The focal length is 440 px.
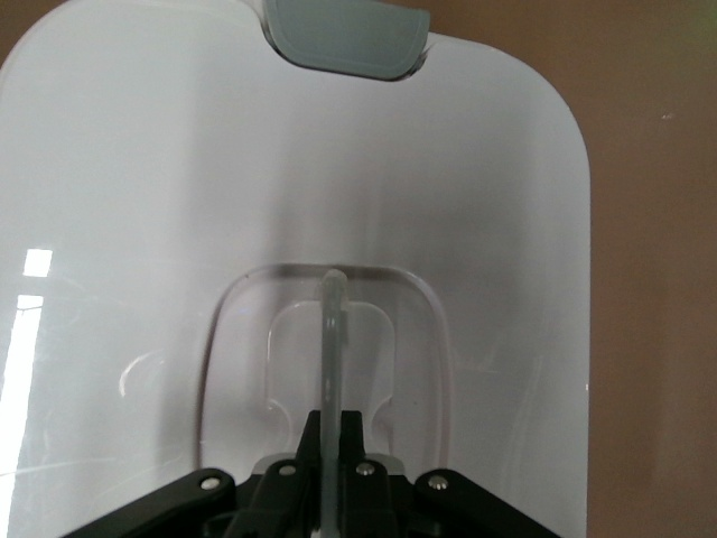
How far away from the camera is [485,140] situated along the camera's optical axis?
22.6 cm

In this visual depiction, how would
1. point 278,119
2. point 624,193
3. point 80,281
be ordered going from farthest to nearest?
1. point 624,193
2. point 278,119
3. point 80,281

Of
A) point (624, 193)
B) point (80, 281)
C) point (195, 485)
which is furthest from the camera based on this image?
point (624, 193)

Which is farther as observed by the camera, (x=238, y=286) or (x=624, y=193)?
(x=624, y=193)

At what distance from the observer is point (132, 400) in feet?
0.611

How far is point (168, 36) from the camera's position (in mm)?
195

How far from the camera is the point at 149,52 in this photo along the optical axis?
19.4 centimetres

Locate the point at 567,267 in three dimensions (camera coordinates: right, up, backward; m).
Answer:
(0.109, 0.003, -0.230)

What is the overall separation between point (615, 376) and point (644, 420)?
0.145 feet

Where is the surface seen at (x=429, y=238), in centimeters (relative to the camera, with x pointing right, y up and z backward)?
(3.5, 1.8, -22.2)

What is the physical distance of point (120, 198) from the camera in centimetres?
19.2

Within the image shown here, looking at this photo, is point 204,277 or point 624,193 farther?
point 624,193

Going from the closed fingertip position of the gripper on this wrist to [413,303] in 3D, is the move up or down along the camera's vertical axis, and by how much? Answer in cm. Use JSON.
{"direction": "up", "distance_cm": 4.8}

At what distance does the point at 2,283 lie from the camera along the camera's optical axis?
6.71 inches

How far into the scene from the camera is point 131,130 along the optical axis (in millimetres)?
194

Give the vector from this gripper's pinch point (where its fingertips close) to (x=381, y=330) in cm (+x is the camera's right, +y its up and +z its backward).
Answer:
(2.0, 3.5, -4.8)

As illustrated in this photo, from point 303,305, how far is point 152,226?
3.01 inches

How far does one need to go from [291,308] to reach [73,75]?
13.7cm

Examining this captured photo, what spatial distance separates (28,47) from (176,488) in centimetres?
18.8

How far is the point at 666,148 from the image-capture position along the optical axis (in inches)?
12.63

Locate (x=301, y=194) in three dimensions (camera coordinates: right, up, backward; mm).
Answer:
(-29, 39, -211)

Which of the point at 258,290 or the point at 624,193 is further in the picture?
the point at 624,193

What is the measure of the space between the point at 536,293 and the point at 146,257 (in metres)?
0.192

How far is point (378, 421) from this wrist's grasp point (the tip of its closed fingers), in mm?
46

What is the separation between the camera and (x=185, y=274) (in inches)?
7.78

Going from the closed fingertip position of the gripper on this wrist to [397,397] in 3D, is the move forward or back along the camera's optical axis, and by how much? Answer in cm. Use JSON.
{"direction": "forward", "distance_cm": 4.6}

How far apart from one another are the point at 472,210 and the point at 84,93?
18.7cm
